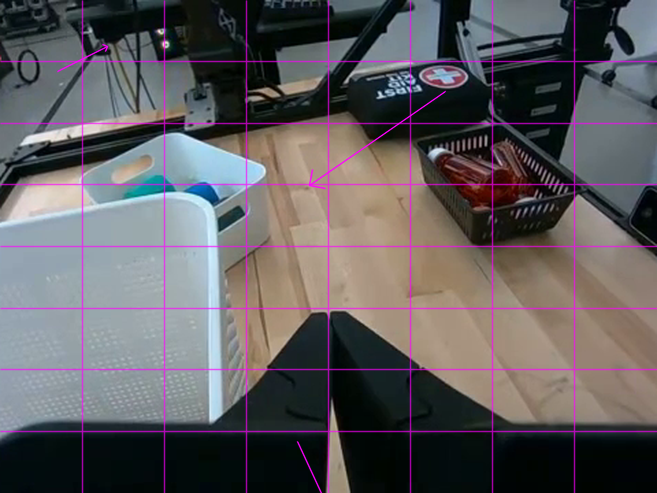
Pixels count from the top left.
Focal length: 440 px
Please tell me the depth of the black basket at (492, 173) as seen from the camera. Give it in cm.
43.8
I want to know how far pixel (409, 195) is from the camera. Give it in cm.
54.4
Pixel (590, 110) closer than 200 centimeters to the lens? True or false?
false
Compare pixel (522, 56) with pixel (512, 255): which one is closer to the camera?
pixel (512, 255)
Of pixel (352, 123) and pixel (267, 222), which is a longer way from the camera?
pixel (352, 123)
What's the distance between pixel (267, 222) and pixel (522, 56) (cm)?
61.9
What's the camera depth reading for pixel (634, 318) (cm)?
37.9
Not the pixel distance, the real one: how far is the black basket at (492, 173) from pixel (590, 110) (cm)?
274.1
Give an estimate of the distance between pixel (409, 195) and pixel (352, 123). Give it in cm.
22.1
